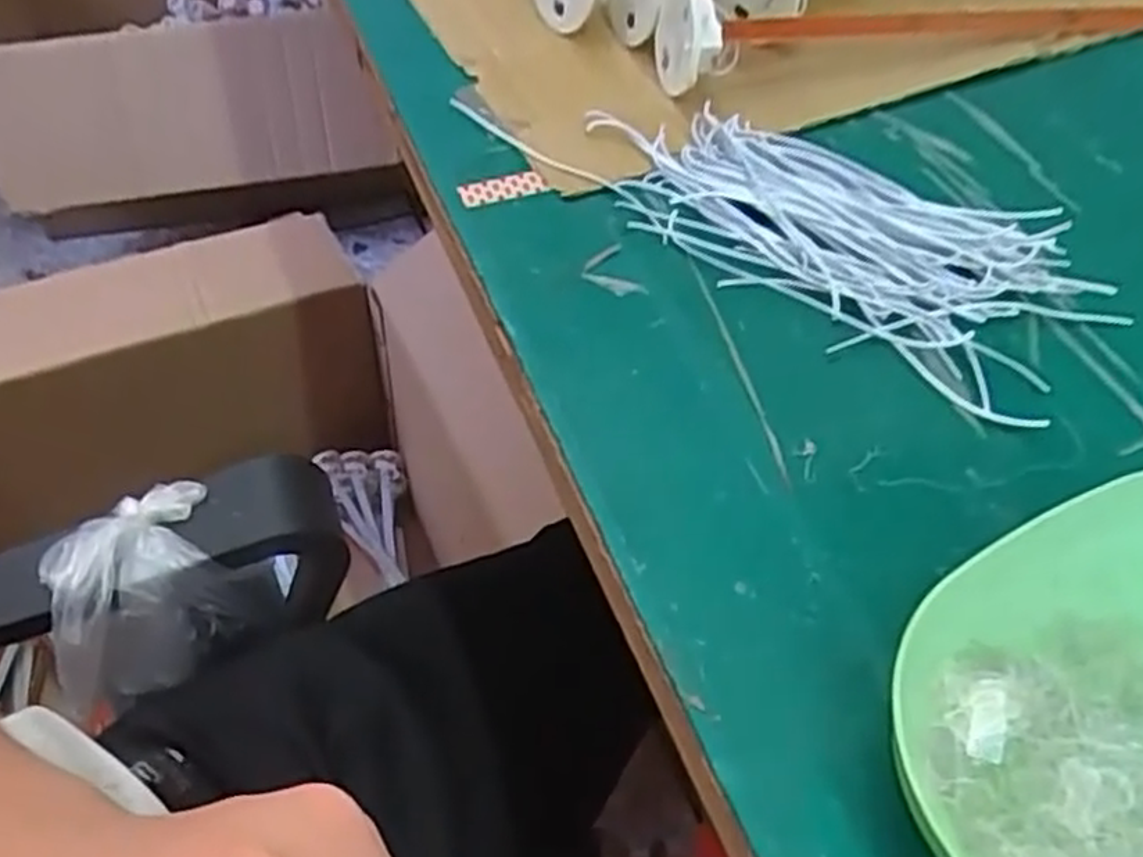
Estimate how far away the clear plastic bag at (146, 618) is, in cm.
46.6
